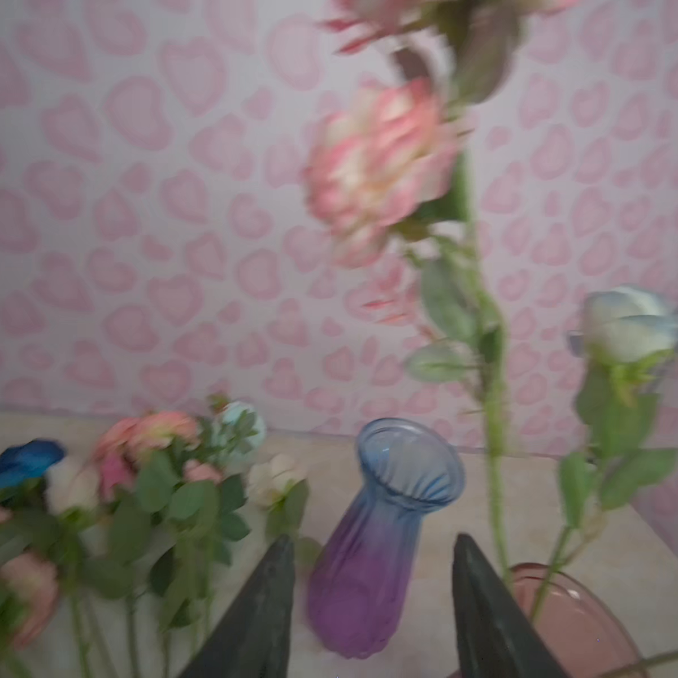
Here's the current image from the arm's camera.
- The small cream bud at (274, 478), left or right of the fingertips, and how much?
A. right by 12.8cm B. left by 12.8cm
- B. left by 12.8cm
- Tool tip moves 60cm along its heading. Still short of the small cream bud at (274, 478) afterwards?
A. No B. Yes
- A. No
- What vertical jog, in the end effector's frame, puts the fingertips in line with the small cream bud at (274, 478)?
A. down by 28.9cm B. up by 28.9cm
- A. down by 28.9cm
